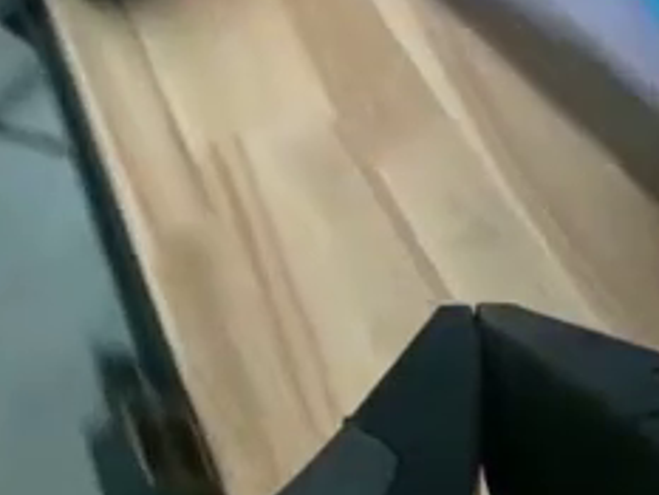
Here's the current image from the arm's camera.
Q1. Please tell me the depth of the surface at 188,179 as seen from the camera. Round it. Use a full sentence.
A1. Along the camera's viewing axis, the surface at 188,179 is 20 inches out.

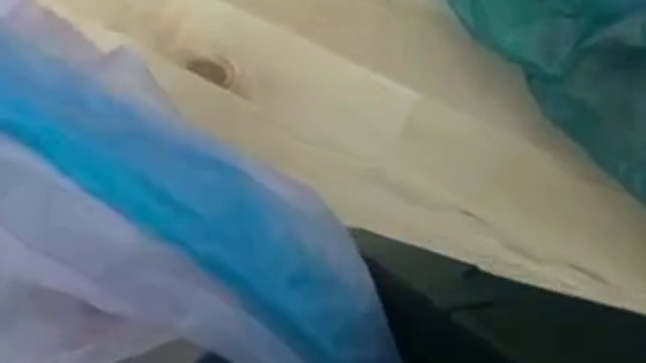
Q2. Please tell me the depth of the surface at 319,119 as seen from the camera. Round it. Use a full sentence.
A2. Along the camera's viewing axis, the surface at 319,119 is 14 inches out.

